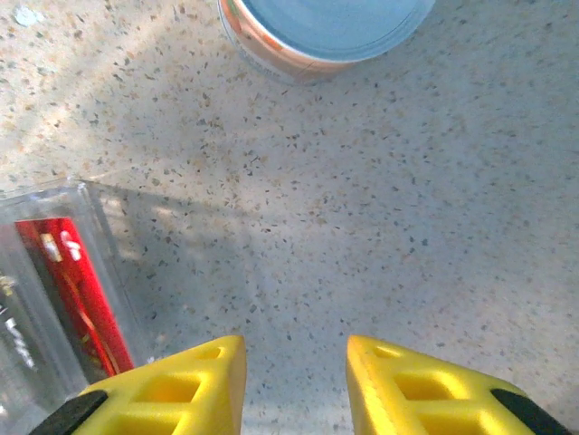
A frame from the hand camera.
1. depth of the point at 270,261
19.0 cm.
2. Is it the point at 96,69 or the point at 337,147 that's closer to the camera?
The point at 96,69.
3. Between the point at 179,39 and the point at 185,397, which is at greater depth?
The point at 179,39.
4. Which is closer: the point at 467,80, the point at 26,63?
The point at 26,63.
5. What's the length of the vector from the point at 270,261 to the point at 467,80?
14.4 cm.
